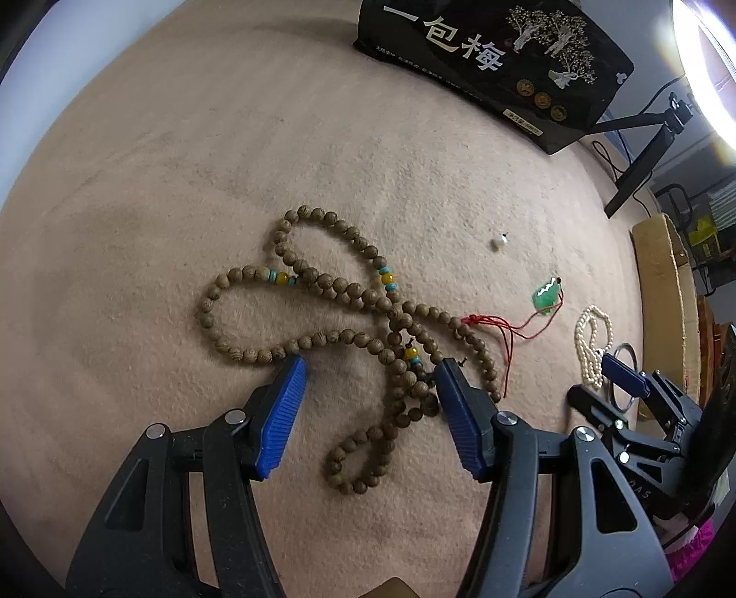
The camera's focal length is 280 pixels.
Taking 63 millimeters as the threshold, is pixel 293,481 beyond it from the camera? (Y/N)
Y
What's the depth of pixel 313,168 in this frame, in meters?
0.141 meters
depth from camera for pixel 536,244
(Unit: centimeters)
17.7 centimeters
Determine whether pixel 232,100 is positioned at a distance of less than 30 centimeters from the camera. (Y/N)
Y
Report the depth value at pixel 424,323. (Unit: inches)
5.3 inches
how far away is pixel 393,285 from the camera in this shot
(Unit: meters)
0.132 meters
